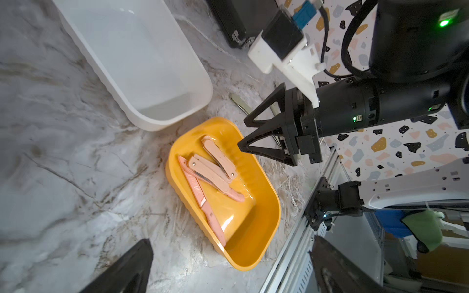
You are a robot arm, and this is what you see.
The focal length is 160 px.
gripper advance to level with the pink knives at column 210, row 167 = 22.5 cm
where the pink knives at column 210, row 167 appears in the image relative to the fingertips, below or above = above
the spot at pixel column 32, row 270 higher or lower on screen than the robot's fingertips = lower
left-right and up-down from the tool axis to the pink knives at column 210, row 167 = 4.4 cm left / 8.9 cm down
